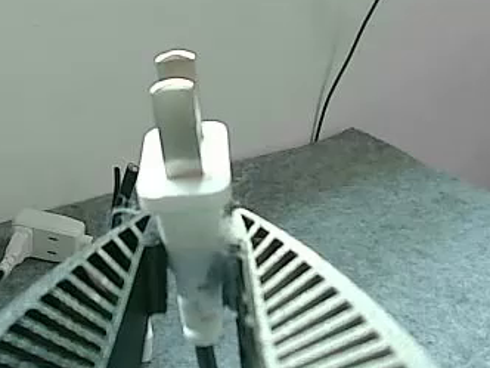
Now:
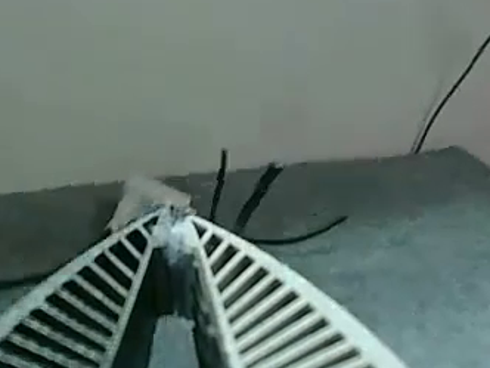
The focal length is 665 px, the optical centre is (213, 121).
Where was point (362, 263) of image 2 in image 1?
hidden
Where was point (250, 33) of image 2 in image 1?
[131, 38]
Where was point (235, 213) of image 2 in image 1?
hidden
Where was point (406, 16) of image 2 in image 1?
[286, 5]
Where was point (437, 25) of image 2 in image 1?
[318, 10]
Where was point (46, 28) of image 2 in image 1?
out of view
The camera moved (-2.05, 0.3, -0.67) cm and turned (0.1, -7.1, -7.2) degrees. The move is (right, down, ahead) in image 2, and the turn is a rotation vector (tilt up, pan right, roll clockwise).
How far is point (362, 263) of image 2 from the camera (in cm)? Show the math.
In image 1: hidden, so can't triangulate
Depth ≈ 51.7 cm
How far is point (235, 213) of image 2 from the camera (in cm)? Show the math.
In image 1: hidden, so can't triangulate
Depth ≈ 53.6 cm
